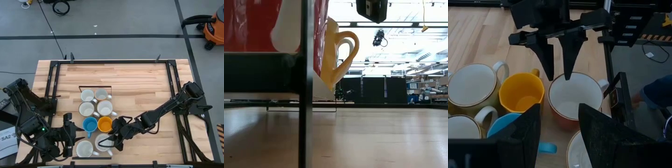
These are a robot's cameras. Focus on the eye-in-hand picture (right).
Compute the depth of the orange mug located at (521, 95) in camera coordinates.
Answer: 36.2 cm
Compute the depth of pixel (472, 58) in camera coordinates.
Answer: 50.1 cm
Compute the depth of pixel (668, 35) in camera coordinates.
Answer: 175.6 cm
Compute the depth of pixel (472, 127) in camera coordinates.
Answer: 23.1 cm
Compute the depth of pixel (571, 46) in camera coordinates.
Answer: 25.4 cm
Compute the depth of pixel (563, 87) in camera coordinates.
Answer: 29.5 cm
